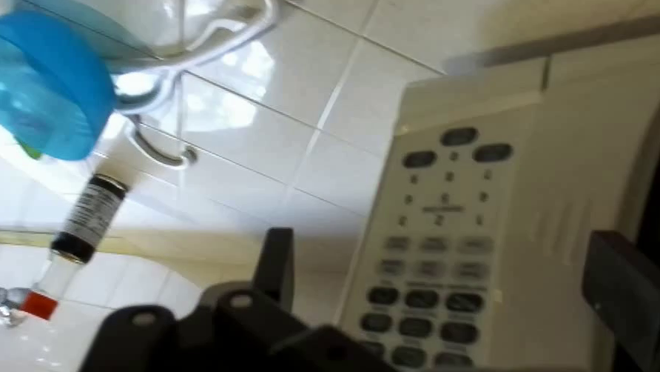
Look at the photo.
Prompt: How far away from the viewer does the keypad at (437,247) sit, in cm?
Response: The keypad at (437,247) sits about 23.1 centimeters away.

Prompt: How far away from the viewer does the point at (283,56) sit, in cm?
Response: The point at (283,56) sits about 35.2 centimeters away.

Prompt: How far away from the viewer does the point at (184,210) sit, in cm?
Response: The point at (184,210) sits about 64.6 centimeters away.

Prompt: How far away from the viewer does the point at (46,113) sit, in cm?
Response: The point at (46,113) sits about 39.9 centimeters away.

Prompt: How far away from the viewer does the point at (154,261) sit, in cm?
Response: The point at (154,261) sits about 86.0 centimeters away.

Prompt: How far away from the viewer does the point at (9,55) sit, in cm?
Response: The point at (9,55) sits about 36.3 centimeters away.

